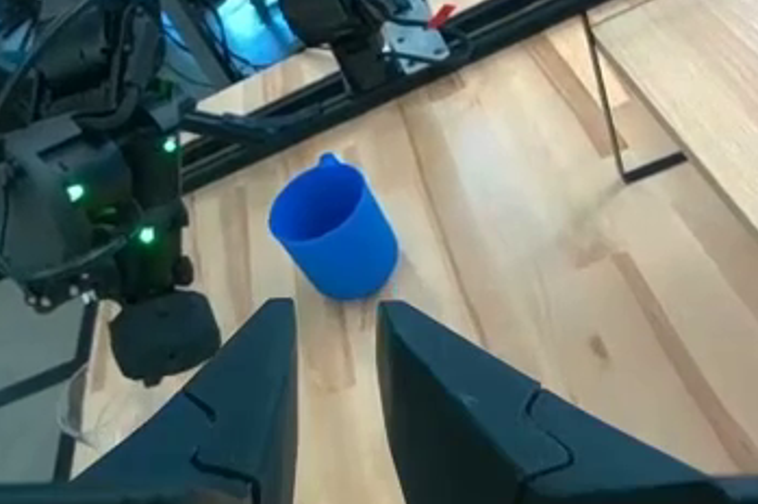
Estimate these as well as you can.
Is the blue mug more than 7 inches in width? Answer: no
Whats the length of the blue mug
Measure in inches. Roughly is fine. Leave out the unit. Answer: 5
